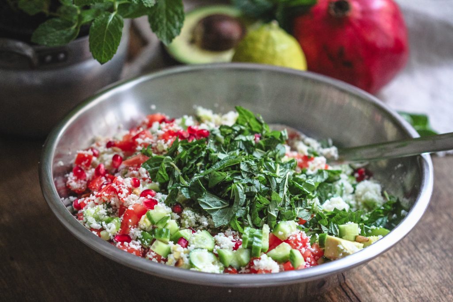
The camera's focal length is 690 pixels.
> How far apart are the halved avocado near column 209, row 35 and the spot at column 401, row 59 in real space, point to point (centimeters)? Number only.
19.4
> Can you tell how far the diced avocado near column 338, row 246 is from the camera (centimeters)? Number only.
42.5
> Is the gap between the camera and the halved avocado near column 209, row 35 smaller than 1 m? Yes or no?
yes
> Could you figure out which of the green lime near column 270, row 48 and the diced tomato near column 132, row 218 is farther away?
green lime
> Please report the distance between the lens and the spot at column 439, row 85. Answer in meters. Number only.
0.724
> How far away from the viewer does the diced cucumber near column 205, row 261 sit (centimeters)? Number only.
41.7
